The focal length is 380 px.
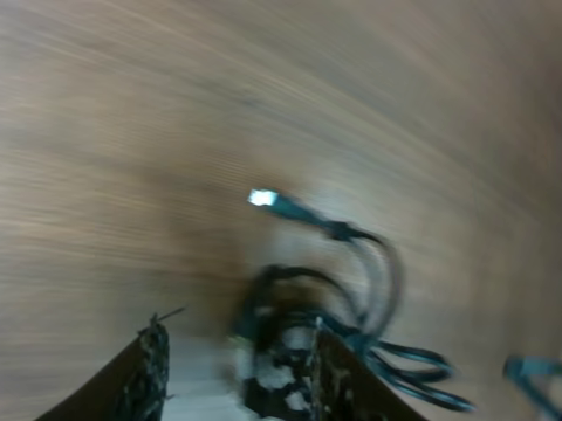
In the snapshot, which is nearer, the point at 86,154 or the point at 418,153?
the point at 86,154

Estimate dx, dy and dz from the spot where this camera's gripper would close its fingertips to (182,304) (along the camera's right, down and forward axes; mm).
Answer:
(-54, 27, 145)

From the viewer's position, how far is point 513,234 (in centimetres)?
50.2

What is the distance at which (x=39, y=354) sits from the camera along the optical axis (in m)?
0.193

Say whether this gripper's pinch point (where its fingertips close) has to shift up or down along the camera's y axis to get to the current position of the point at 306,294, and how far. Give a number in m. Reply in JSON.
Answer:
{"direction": "down", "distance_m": 0.033}

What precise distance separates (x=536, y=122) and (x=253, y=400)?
1.459 ft

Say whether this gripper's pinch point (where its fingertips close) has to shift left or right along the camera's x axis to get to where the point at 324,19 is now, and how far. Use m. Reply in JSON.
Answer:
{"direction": "right", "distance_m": 0.039}

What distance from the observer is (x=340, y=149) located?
29.1cm

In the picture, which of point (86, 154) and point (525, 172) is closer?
point (86, 154)

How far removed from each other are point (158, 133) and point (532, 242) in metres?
0.533

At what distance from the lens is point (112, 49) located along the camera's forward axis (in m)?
0.183

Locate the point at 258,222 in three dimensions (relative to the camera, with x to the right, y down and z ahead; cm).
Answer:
(-1.6, 0.8, 26.1)

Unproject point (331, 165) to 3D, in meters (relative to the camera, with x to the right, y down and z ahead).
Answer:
(0.037, -0.034, 0.290)

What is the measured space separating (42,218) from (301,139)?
168mm

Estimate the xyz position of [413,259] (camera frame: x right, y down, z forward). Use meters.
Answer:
(0.129, 0.047, 0.384)

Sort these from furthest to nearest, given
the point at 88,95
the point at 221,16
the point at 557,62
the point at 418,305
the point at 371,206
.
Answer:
1. the point at 557,62
2. the point at 418,305
3. the point at 371,206
4. the point at 221,16
5. the point at 88,95

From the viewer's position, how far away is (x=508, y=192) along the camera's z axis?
46.9 cm

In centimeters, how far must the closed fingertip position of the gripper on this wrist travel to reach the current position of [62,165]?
14.3

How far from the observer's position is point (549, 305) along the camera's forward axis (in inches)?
25.26

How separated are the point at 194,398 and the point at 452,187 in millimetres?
308

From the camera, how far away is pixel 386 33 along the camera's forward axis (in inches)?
11.56

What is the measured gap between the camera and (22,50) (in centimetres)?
16.1

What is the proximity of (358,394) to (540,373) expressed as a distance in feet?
1.018

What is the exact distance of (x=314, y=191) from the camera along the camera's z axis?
285mm

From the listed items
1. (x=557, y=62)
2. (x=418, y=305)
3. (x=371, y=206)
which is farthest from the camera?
(x=557, y=62)

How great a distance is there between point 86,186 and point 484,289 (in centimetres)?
47.5

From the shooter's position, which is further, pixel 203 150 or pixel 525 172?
pixel 525 172
